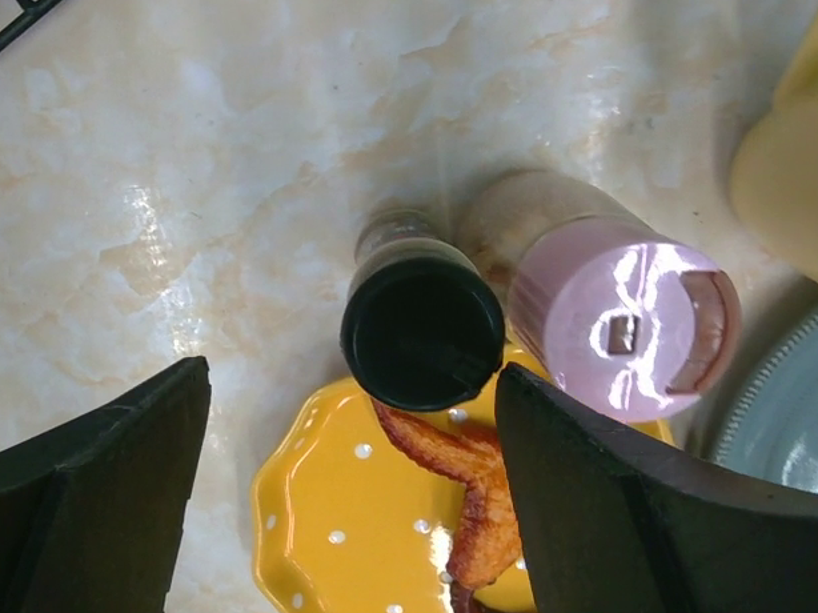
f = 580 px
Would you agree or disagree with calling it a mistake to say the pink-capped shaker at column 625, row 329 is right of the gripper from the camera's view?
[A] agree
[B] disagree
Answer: [B] disagree
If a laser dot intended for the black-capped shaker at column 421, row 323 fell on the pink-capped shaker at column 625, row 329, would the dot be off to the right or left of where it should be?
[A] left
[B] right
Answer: [B] right
